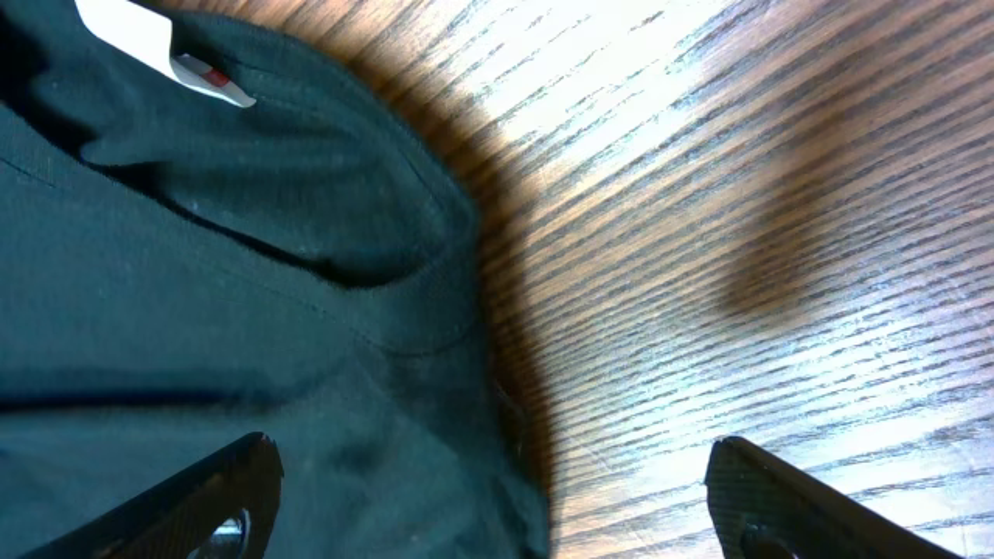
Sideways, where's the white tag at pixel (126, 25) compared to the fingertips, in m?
Probably 0.097 m left.

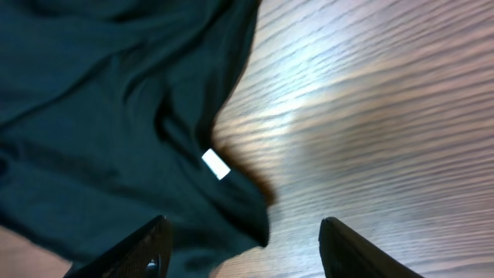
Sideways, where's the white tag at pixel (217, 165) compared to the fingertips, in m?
Probably 0.027 m left.

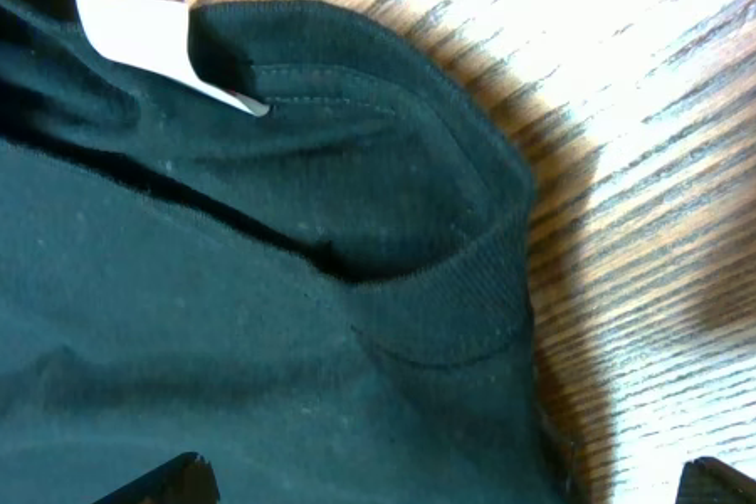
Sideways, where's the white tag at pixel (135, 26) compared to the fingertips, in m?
Probably 0.070 m left.

